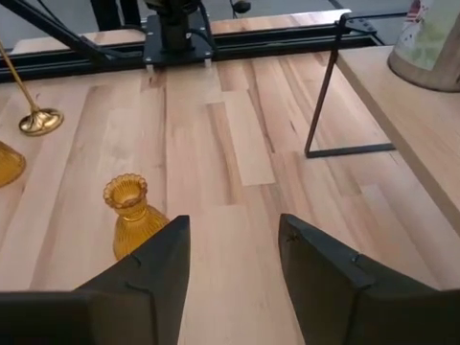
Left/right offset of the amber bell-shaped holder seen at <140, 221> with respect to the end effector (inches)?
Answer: Left 2.9 inches
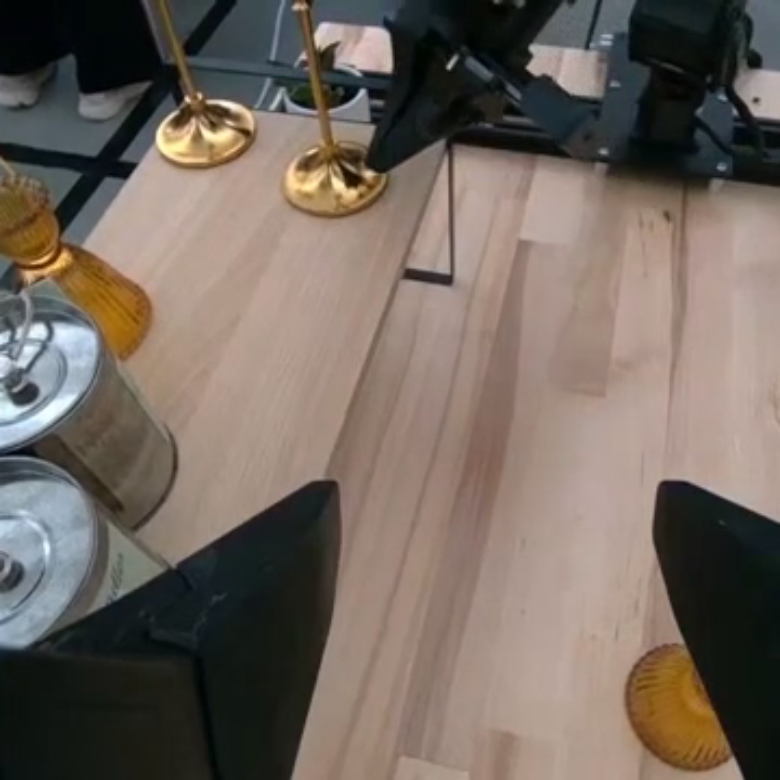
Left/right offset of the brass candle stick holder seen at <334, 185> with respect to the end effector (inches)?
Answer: Left 3.0 inches
